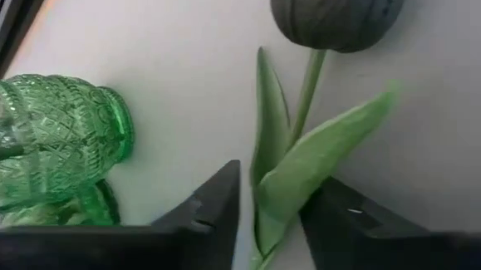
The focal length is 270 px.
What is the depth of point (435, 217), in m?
0.089
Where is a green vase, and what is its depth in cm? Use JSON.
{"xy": [56, 130], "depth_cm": 12.9}
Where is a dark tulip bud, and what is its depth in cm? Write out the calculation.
Location: (337, 8)
Edge pixels: (272, 12), (398, 12)
Size in pixels = 398 − 272 = 126 px
Physical size ≈ 3.4 cm
Depth = focal length × physical size / size in pixels = 270 × 3.4 / 126 = 7.3 cm
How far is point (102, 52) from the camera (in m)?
0.184
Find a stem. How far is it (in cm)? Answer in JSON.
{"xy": [307, 92], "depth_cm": 10.0}
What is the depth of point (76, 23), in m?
0.196
